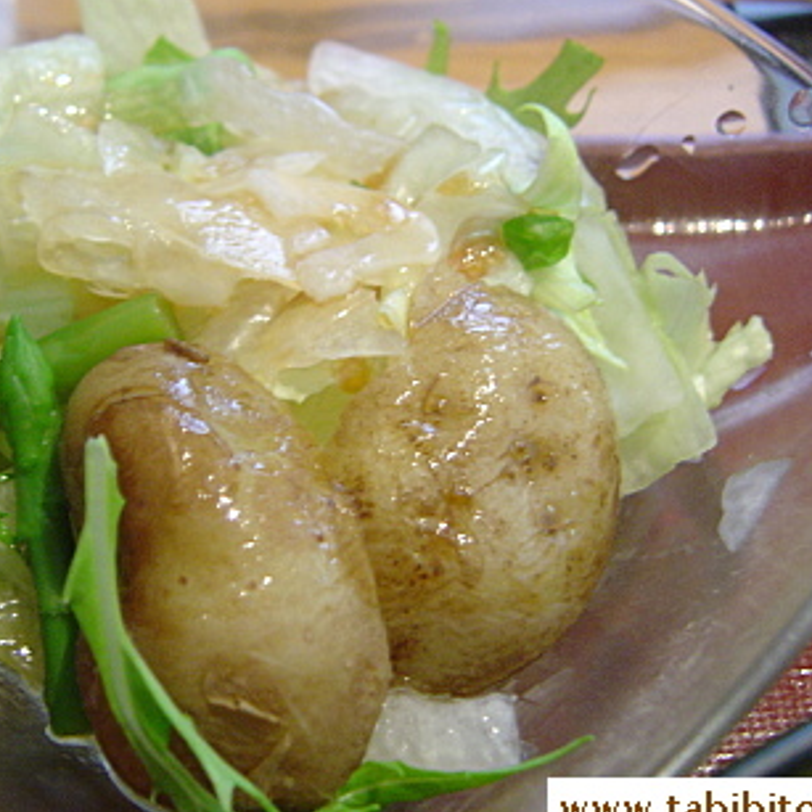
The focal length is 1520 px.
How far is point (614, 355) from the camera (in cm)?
20.4
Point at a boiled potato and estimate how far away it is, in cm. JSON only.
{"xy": [234, 569], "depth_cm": 15.5}
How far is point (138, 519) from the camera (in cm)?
15.8
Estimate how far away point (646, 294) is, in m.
0.215
